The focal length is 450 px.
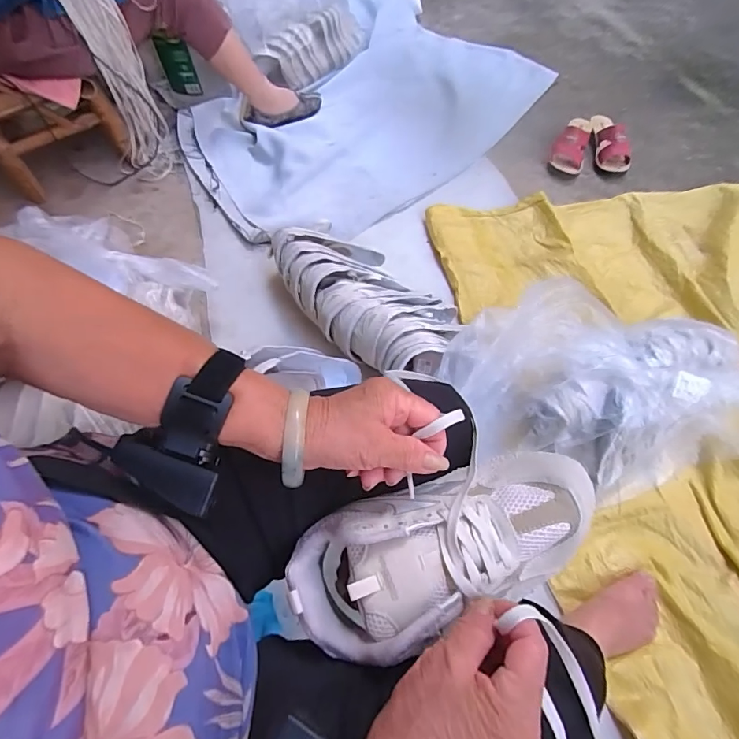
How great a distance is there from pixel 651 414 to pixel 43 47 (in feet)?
4.284

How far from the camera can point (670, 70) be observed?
144.3 centimetres

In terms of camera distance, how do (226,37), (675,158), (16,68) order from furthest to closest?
(675,158), (226,37), (16,68)

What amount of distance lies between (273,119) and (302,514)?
1.185 metres

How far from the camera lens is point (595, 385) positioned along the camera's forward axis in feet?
2.243

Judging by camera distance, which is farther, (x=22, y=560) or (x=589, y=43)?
(x=589, y=43)

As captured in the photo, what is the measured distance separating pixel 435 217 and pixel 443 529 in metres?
0.854

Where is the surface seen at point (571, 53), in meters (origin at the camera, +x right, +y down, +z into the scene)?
(0.672, -1.050, 1.470)

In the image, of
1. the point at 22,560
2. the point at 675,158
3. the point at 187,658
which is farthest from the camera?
the point at 675,158

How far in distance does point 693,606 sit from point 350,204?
100.2 centimetres

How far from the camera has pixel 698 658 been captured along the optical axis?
65.4cm

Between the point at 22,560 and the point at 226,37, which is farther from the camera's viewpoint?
the point at 226,37

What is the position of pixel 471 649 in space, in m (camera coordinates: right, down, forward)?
(0.059, 0.162, 0.267)

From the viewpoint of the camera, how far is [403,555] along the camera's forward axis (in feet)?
1.067

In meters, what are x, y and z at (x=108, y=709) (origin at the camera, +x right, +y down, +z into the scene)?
(-0.126, 0.164, 0.225)

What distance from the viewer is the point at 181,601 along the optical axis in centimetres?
28.3

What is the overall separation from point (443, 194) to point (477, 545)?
3.263 feet

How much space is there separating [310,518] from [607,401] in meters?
0.525

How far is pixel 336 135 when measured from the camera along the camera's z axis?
3.940 feet

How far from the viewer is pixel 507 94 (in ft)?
4.368

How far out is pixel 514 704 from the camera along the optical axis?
235 millimetres

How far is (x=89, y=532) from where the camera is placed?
10.51 inches

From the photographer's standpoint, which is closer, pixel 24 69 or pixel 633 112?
pixel 24 69
